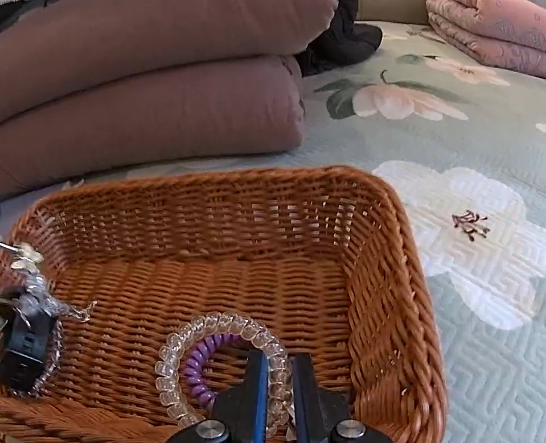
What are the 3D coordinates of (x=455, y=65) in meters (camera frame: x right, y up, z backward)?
(0.428, 0.393, -0.701)

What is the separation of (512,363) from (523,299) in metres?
0.057

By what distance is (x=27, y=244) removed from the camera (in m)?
0.230

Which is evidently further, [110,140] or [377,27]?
[377,27]

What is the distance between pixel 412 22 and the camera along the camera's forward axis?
3.686ft

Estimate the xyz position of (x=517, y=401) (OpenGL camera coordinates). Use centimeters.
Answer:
(14.4, -9.9, -14.6)

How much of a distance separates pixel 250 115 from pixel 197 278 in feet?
0.618

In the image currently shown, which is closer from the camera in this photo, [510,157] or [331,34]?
[510,157]

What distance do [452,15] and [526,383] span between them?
1073mm

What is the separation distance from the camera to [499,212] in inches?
10.89

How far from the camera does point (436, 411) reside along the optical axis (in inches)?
3.99

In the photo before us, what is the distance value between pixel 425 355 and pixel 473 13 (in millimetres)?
967

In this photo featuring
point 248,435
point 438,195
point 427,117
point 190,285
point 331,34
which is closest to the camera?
point 248,435

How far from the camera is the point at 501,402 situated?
149 mm

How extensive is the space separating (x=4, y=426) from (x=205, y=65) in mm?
361

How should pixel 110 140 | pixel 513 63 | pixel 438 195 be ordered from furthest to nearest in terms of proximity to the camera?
pixel 513 63 > pixel 110 140 > pixel 438 195

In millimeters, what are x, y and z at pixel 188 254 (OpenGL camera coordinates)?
(-62, -23, -250)

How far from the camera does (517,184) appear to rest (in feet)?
1.018

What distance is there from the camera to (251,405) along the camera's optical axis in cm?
8.3

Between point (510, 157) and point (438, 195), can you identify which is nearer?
point (438, 195)

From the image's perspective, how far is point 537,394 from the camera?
0.146 metres

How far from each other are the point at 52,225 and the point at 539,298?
1.289 ft

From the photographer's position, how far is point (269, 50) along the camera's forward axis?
13.81 inches
